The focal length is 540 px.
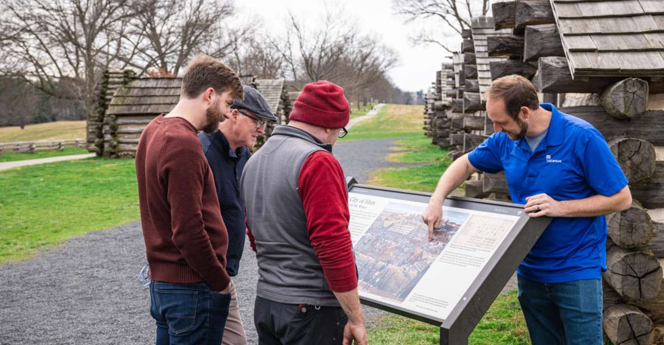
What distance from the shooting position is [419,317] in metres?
2.64

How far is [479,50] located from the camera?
11.0 metres

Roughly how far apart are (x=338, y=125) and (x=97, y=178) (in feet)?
51.0

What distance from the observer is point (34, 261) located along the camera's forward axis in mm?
7949

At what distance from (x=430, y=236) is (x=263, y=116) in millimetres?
1243

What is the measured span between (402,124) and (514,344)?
5363 centimetres

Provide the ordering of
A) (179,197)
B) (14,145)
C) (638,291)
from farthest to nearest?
1. (14,145)
2. (638,291)
3. (179,197)

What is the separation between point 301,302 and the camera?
95.1 inches

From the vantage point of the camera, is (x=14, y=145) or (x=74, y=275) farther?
(x=14, y=145)

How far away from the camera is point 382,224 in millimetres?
3221

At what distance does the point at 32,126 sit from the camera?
5516 centimetres

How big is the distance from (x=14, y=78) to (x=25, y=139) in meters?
17.3

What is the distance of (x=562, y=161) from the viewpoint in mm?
2871

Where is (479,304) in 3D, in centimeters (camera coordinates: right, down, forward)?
(70, 63, 258)

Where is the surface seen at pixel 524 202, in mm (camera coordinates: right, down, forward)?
(1093, 171, 3082)

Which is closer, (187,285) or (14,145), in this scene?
(187,285)

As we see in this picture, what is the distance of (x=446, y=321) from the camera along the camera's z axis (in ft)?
8.20

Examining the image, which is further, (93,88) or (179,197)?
(93,88)

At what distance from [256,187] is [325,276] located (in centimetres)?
53

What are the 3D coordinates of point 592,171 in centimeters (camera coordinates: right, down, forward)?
(134, -1, 279)

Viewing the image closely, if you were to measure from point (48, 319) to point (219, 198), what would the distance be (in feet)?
12.0

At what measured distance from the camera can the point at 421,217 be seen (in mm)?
3123

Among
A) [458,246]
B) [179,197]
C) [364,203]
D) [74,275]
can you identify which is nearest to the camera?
[179,197]
